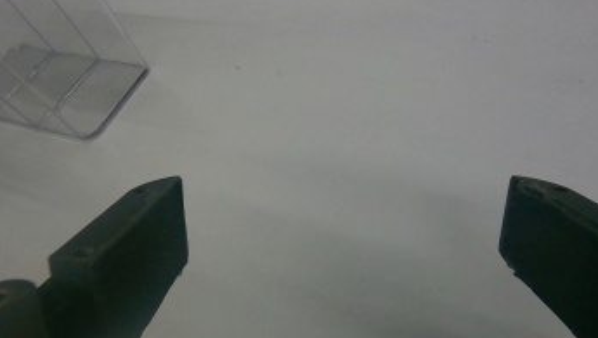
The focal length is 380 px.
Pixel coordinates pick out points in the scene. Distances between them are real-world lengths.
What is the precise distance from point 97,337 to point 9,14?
0.510ft

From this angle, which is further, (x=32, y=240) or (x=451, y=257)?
(x=32, y=240)

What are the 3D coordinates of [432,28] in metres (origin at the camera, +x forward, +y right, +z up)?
(0.201, 0.072, 0.076)

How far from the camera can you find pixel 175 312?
5.58 inches

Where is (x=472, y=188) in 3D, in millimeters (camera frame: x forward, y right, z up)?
(146, 68, -7)

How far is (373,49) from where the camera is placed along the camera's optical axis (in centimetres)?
20.1

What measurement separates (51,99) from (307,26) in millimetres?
142

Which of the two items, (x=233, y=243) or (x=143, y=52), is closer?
(x=233, y=243)

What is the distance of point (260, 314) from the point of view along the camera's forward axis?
135 mm

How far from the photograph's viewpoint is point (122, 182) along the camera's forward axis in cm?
18.3

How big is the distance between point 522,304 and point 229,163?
0.13 m

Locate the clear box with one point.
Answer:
(35, 59)

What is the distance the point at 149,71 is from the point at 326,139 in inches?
4.88

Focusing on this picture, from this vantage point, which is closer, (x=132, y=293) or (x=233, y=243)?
(x=132, y=293)

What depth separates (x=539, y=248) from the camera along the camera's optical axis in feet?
0.26

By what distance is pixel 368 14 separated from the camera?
0.22 m

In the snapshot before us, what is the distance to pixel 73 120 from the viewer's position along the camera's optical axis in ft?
0.70

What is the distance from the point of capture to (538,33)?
183mm
